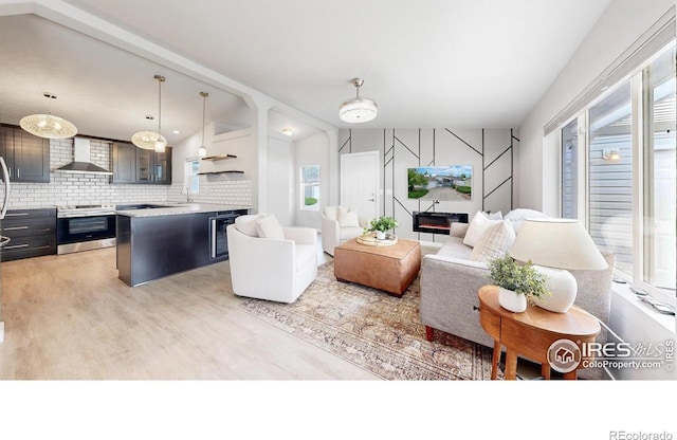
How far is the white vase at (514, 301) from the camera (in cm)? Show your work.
Edges: (498, 297), (527, 305)
Physical span ≈ 13.9 cm
Apparent span = √((527 - 498)² + (305 - 297)²) = 30 px
Focal length ≈ 230 px
Depth = focal length · physical span / apparent span = 230 · 13.9 / 30 = 106.6 cm
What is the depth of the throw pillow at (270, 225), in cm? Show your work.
Edges: (256, 227), (282, 227)
Physical span ≈ 27.2 cm
Apparent span = 282 - 256 = 26 px
Depth = focal length · physical span / apparent span = 230 · 27.2 / 26 = 240.6 cm
